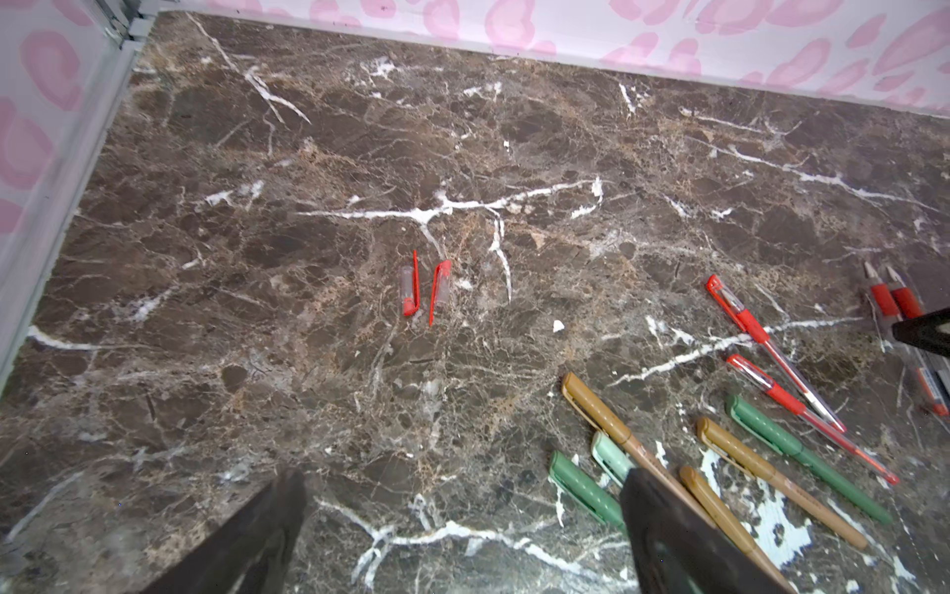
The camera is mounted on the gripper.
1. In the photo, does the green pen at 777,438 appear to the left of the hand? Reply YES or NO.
NO
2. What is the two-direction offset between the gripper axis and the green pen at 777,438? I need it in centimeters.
24.2 cm to the right, 11.9 cm down
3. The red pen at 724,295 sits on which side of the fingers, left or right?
right
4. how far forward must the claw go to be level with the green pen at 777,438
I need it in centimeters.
12.0 cm
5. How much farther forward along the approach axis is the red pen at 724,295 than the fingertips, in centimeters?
20.2 cm
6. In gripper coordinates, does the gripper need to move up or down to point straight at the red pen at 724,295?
down
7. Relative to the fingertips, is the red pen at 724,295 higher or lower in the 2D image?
higher
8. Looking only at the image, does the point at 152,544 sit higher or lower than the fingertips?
lower
